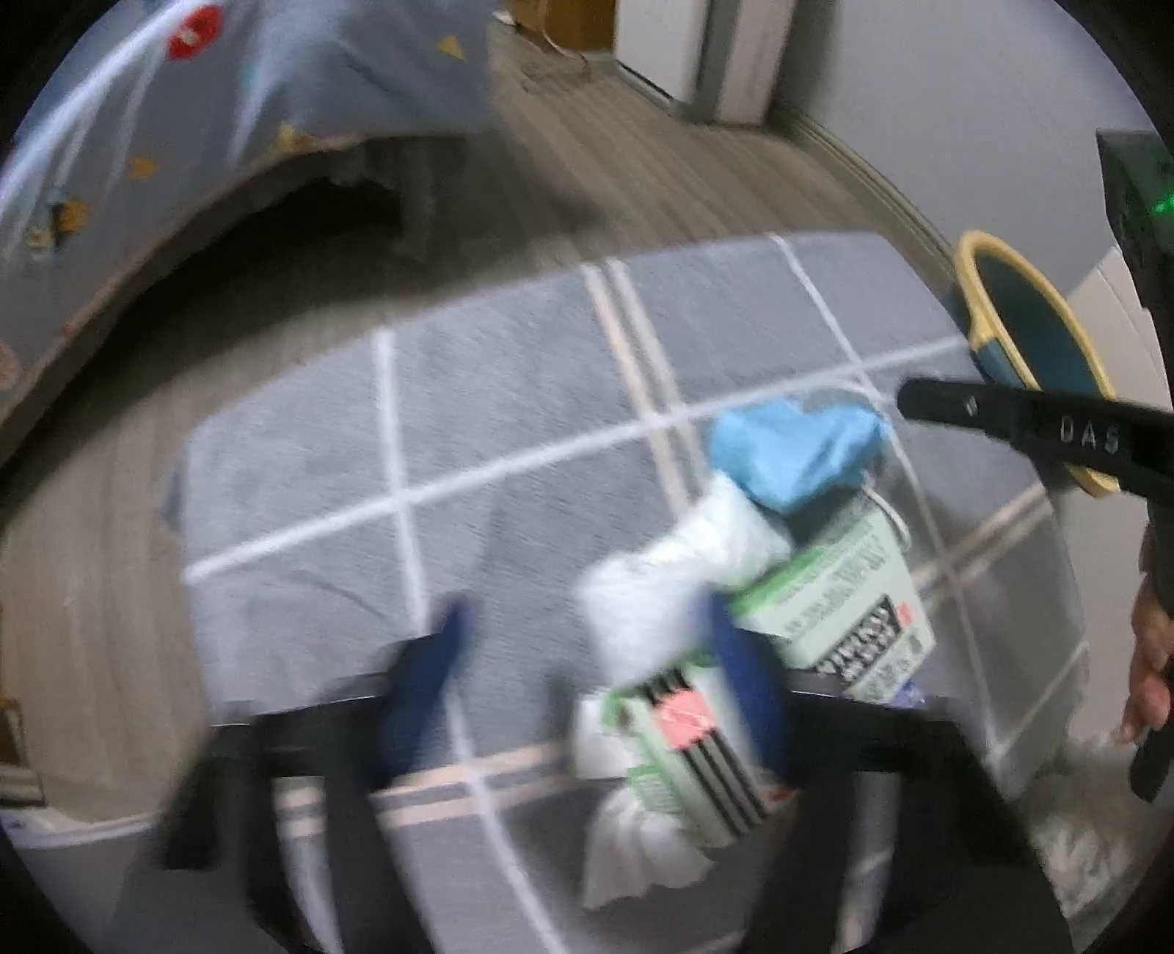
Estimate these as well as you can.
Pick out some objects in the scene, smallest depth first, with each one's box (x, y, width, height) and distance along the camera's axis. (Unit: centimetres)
- green and white box: [602, 652, 186, 196], 12.1 cm
- crumpled white tissue: [582, 786, 130, 123], 13.6 cm
- green and white box: [734, 500, 201, 203], 14.1 cm
- crumpled white tissue: [571, 691, 66, 89], 15.2 cm
- crumpled blue plastic bag: [708, 399, 181, 115], 16.3 cm

